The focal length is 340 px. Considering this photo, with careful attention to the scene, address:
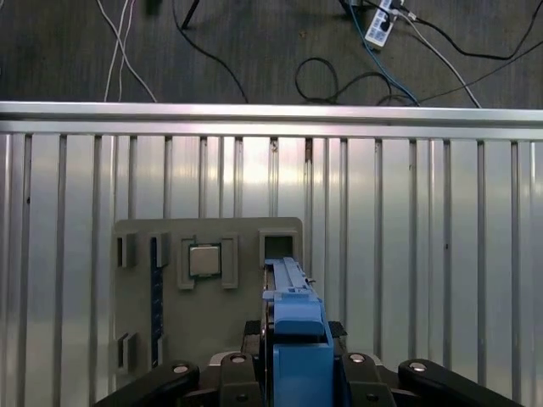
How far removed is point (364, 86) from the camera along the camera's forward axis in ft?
4.062

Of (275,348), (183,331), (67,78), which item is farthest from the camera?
(67,78)

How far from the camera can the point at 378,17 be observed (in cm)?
122.0

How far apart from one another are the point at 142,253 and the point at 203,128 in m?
0.154

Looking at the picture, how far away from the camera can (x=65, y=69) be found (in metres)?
1.235

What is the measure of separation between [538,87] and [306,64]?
0.881 metres

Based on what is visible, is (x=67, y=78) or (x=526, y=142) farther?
(x=67, y=78)

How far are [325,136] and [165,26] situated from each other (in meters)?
1.128

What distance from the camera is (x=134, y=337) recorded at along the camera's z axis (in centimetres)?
36.1

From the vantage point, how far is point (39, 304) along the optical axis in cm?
37.5

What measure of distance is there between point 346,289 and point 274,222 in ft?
0.368

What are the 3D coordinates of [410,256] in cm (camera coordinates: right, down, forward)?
(16.1, 5.6, 38.5)

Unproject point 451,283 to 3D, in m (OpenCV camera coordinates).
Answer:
(0.208, 0.087, 0.382)

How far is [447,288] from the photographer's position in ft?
1.264

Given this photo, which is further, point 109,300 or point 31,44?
point 31,44

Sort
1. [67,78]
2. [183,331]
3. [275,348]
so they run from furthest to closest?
1. [67,78]
2. [183,331]
3. [275,348]

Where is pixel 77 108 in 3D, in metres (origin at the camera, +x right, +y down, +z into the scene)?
(-0.218, -0.112, 0.379)

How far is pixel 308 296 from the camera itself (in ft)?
0.460

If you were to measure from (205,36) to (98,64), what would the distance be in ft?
1.344

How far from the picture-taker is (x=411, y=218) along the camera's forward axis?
1.268ft

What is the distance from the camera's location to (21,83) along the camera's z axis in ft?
4.049

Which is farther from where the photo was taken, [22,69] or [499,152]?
[22,69]

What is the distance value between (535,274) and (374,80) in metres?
1.019
